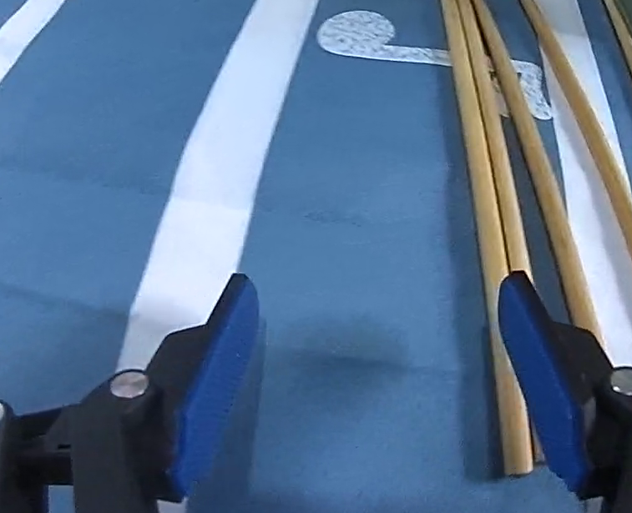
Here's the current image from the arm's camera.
> Say the depth of the spot at pixel [411, 276].
(1) 6 inches
(2) 3 inches
(1) 6 inches
> Say the depth of the spot at pixel [339, 217].
(1) 3 inches
(2) 6 inches
(2) 6 inches
> Say the depth of the spot at pixel [582, 95].
(1) 3 inches
(2) 7 inches
(2) 7 inches
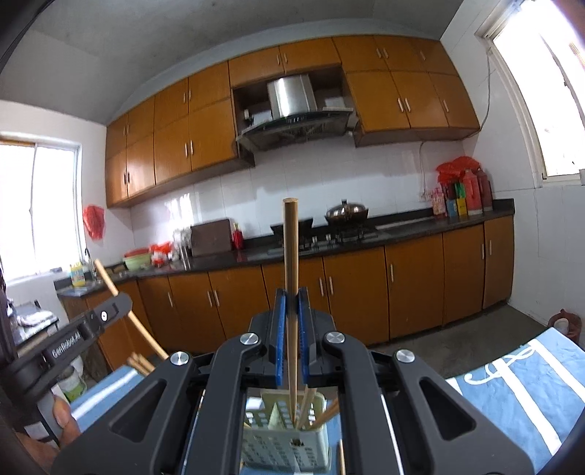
> Say the depth of the spot at pixel [244, 230].
(1) 37 inches
(2) 78 inches
(2) 78 inches
> Say the depth of the spot at pixel [329, 67].
(1) 14 inches
(2) 22 inches
(3) 35 inches
(4) 55 inches
(4) 55 inches
> Say the depth of the spot at pixel [184, 163].
(1) 64 inches
(2) 25 inches
(3) 40 inches
(4) 100 inches
(1) 64 inches
